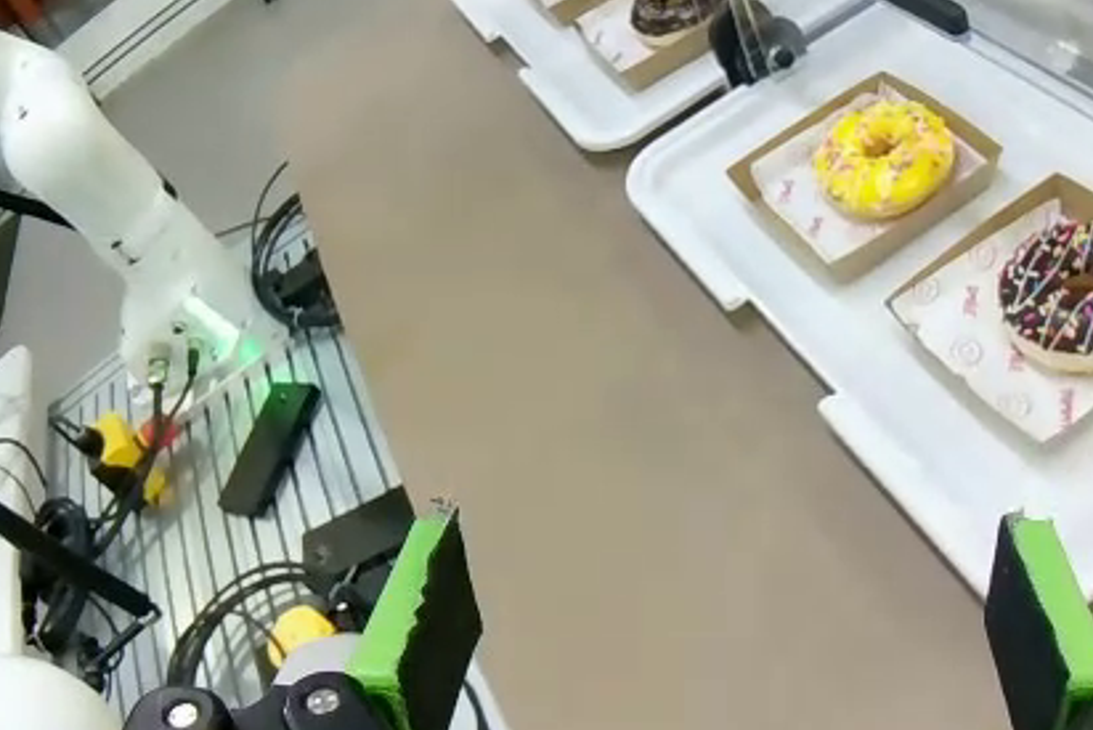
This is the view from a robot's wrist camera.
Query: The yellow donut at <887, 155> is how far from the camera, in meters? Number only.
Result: 0.620
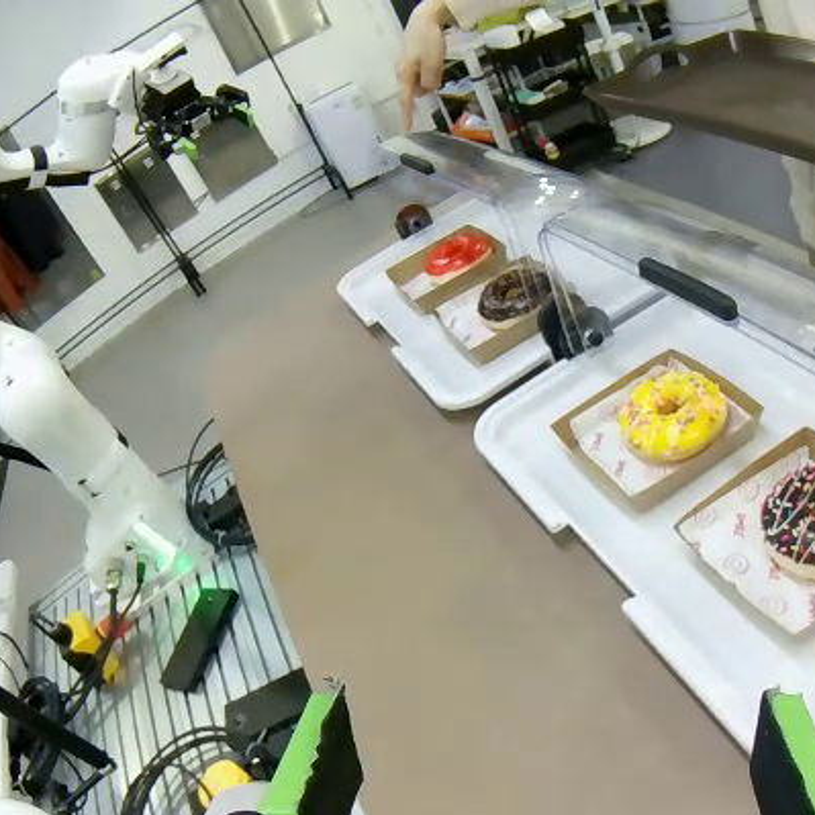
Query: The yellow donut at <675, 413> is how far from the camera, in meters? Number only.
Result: 0.618
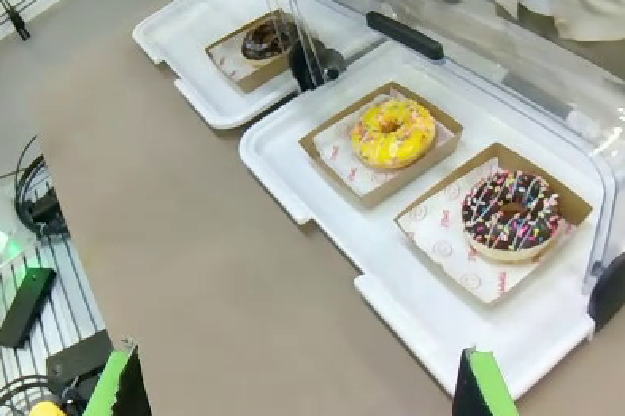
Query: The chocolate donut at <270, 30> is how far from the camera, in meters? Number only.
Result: 0.856
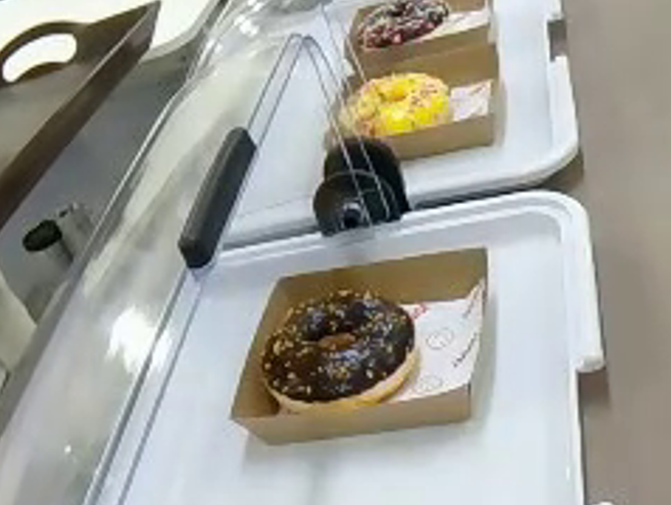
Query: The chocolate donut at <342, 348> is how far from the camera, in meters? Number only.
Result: 0.588
